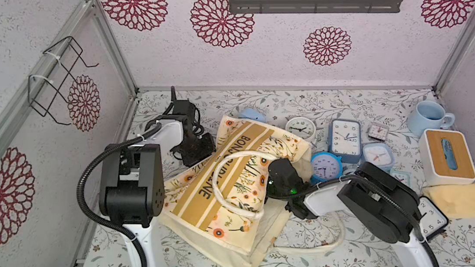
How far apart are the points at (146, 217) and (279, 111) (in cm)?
69.1
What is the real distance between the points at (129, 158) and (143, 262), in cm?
19.1
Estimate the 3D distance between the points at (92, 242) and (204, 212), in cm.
35.7
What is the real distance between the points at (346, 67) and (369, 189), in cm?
68.5
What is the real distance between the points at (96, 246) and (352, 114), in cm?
88.7
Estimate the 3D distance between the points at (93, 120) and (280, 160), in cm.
62.5
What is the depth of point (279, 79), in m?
1.267
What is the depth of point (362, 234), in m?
0.884
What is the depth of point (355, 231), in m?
0.890
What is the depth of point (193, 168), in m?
0.890
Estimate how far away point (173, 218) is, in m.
0.780
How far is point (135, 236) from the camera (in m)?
0.570
